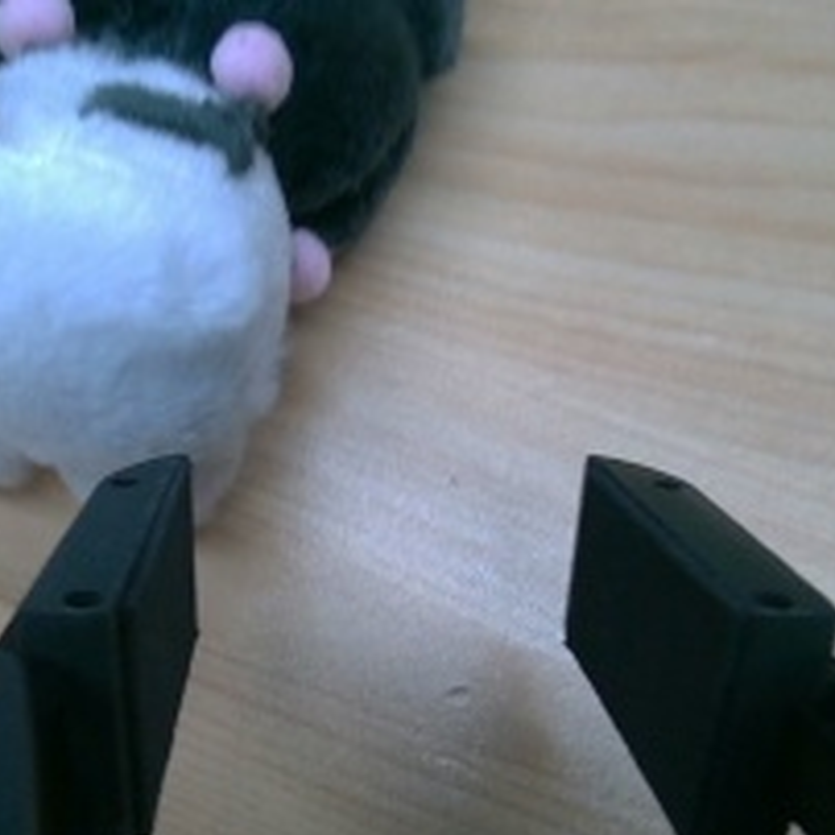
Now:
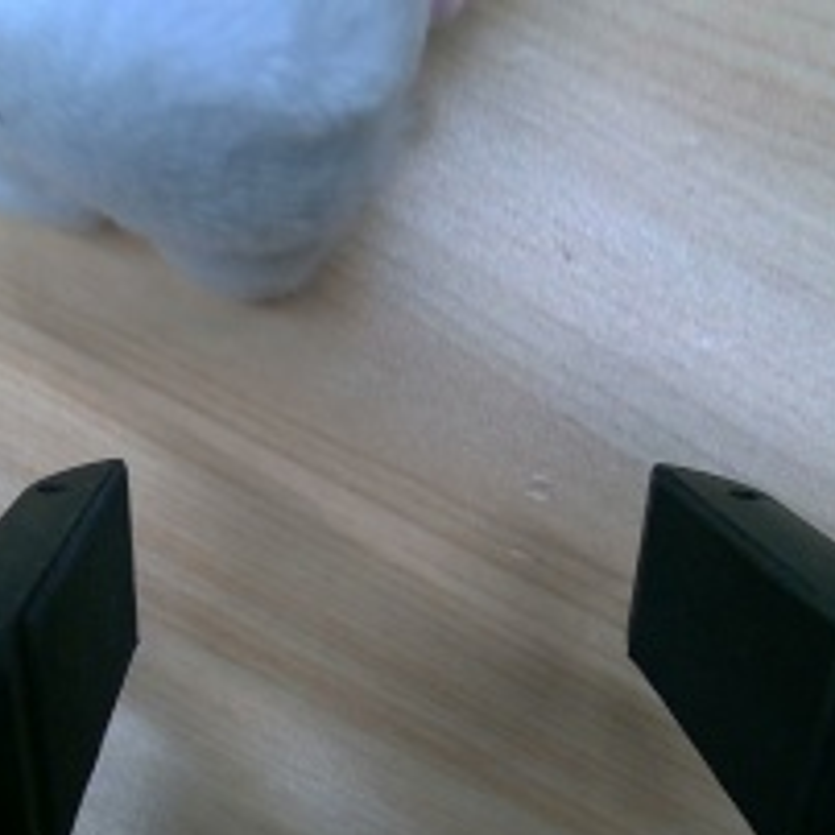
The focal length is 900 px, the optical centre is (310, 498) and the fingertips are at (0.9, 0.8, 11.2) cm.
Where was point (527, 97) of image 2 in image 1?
[399, 362]
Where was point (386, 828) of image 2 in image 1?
out of view
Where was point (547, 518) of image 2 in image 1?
[468, 725]
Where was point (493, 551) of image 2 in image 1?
[417, 759]
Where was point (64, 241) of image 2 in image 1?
out of view
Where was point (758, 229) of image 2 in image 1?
[619, 445]
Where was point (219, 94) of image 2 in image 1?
[103, 318]
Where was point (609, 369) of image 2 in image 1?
[508, 575]
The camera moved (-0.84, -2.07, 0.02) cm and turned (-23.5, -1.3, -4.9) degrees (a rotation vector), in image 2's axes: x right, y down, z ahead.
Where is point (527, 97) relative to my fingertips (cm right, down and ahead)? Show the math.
Match in image 1: (399, 362)
Lens distortion: small
Corrected for the turn = (399, 362) rotated by (23.5, 1.3, 4.9) degrees = (467, -56)
Shift in y = -56 - 97 = -153 px
Pixels from centre = -56 - 498 = -554 px
Depth = (focal length · move down - pixels from centre · move ahead) / shift = (900 · (-2.07) - (-554) · 0.02) / (-153) = (-1863 - (-11.08)) / (-153) = -1851.92 / (-153) = 12.1 cm
Right of the camera = (x - centre x) · depth / focal length = (527 - 310) · 12.1 / 900 = 2.9 cm
Down from the camera = (y - centre y) · depth / focal length = (97 - 498) · 12.1 / 900 = -5.4 cm
From the fingertips = (right, down, depth) - fingertips = (2.9, -5.4, 12.1) - (0.9, 0.8, 11.2) = (2.0, -6.2, 0.9) cm
Is that point where the fingertips would close? no
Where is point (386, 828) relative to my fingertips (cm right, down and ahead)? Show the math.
Match in image 1: out of view, so can't triangulate
Depth ≈ 11.8 cm
Right of the camera = (x - centre x) · depth / focal length = (386 - 310) · 11.8 / 900 = 1.0 cm
Down from the camera = (y - centre y) · depth / focal length = (828 - 498) · 11.8 / 900 = 4.3 cm
From the fingertips = (right, down, depth) - fingertips = (1.0, 4.3, 11.8) - (0.9, 0.8, 11.2) = (0.1, 3.5, 0.6) cm
Is that point where the fingertips would close? no
